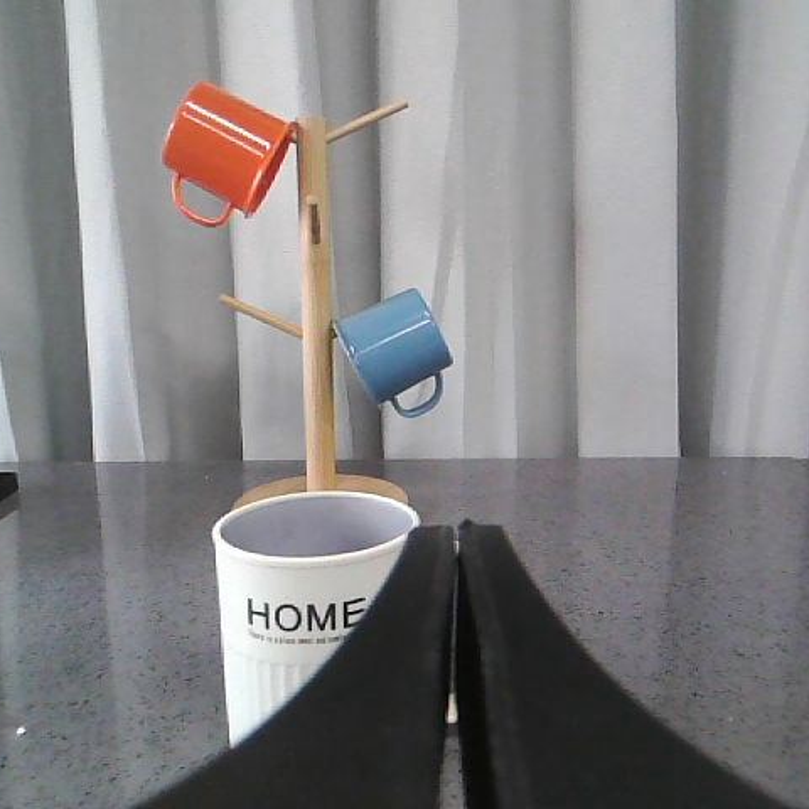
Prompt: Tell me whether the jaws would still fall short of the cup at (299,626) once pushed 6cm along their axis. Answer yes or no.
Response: Yes.

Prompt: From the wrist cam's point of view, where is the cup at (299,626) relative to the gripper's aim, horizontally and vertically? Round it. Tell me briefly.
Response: Roughly 5cm left and 10cm down.

